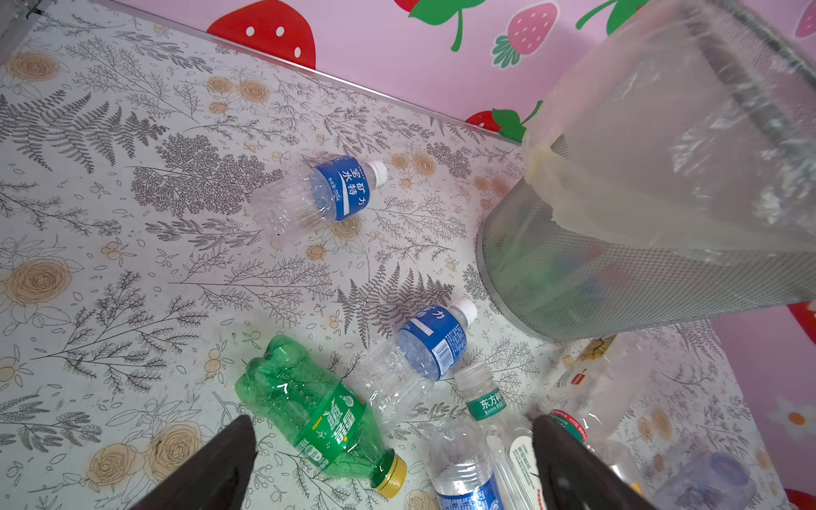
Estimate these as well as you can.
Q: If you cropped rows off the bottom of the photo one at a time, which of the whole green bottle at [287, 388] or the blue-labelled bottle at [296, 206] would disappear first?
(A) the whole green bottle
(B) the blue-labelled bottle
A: (A) the whole green bottle
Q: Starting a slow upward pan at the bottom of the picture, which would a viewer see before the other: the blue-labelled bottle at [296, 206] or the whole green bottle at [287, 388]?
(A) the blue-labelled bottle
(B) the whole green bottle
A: (B) the whole green bottle
